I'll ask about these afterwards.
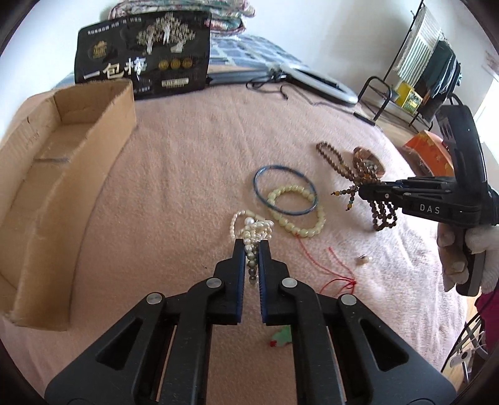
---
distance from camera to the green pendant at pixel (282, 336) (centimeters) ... 11.3
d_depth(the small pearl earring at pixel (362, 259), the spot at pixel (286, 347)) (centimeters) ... 5.7
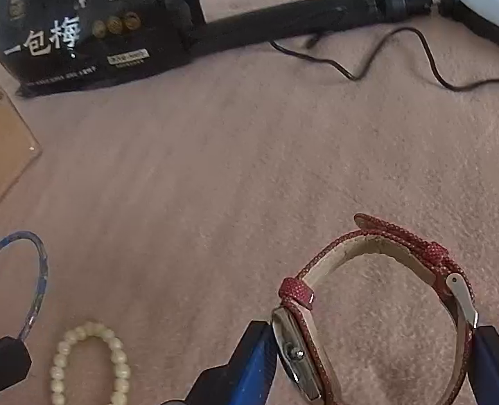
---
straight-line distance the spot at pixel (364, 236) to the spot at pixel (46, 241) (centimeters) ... 23.4
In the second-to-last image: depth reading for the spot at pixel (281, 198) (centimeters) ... 19.0
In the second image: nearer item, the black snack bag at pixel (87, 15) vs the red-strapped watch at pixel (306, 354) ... red-strapped watch
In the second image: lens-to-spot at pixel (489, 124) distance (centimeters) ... 23.1
